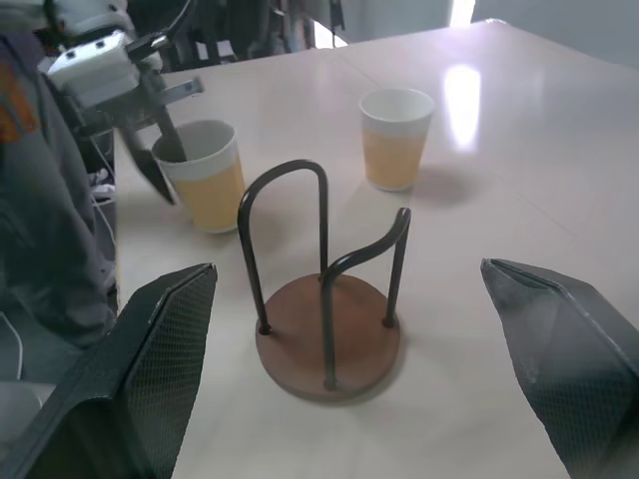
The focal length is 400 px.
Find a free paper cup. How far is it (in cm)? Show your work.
Position in the image: (386, 152)
Endpoints: (362, 140), (425, 140)
Apparent span = 425 - 362 = 63 px
True span ≈ 6.0 cm
Distance = focal length · true span / apparent span = 400 · 6.0 / 63 = 38.1 cm
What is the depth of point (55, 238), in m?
0.83
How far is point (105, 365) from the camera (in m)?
0.06
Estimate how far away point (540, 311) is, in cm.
7.8
